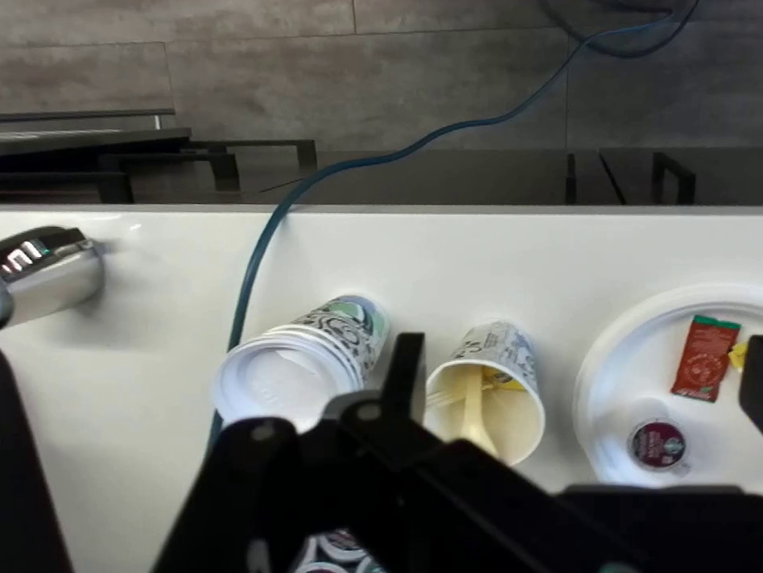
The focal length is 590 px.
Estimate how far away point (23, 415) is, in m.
0.63
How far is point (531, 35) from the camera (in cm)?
125.7
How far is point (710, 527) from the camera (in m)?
0.09
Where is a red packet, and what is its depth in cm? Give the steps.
Pixel: (707, 359)
Edges: (693, 397), (717, 320)
Span in pixels = √((717 - 693)² + (397 - 320)²) = 81 px
Real span ≈ 6.7 cm
Depth = focal length × real span / span in pixels = 590 × 6.7 / 81 = 48.8 cm
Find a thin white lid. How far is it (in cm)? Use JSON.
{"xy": [288, 384], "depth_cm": 40.1}
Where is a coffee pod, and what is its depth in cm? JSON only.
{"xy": [659, 443], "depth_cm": 45.5}
